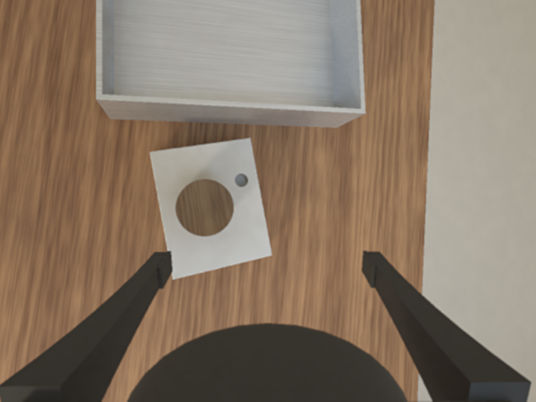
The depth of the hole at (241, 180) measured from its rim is 1.0 centimeters.
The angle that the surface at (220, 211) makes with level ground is 0°.
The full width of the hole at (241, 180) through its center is 1.0 centimeters.
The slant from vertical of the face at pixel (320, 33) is 90°.
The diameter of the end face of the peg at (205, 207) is 3.3 centimeters.
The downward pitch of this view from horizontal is 75°.
